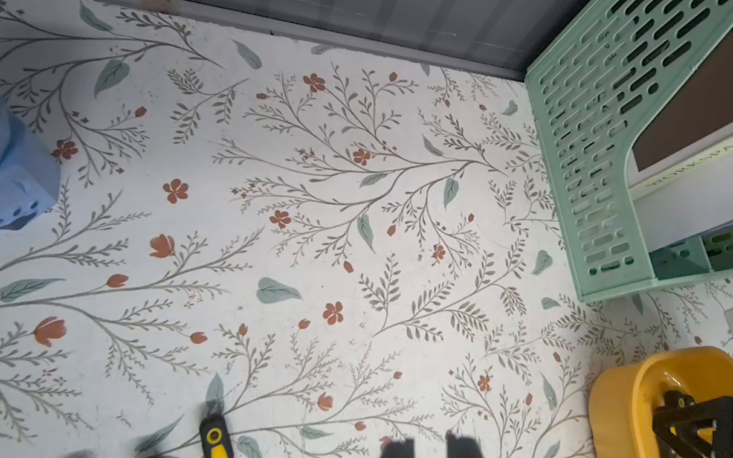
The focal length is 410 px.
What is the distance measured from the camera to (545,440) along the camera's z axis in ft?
1.095

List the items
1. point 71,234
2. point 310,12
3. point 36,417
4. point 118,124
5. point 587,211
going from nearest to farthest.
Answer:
point 36,417 → point 71,234 → point 118,124 → point 587,211 → point 310,12

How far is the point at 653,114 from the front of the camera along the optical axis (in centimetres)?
30.3

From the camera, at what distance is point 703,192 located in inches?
11.72

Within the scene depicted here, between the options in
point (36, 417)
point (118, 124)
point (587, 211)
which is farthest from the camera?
point (587, 211)

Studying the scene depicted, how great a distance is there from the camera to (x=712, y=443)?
0.982 ft

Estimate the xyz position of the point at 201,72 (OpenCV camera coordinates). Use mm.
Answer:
(-128, -117, 348)

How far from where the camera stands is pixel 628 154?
0.328 meters

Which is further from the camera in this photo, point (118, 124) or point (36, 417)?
point (118, 124)

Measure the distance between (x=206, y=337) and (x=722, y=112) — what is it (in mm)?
389

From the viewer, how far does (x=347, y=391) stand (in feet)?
1.004

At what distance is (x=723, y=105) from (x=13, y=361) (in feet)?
1.567

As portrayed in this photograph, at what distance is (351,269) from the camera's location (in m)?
0.334

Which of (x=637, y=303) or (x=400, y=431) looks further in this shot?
(x=637, y=303)

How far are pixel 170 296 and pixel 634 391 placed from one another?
0.355 metres

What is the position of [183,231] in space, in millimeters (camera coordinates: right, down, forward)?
(-126, 1, 310)

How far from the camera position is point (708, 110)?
263 millimetres

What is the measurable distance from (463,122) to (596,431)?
0.990 feet

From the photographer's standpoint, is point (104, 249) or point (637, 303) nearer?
point (104, 249)

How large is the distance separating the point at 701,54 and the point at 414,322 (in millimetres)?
289

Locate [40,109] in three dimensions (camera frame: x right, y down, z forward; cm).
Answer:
(-21.6, -7.6, 30.9)

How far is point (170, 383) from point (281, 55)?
25.9 centimetres

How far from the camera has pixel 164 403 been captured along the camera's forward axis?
277 mm
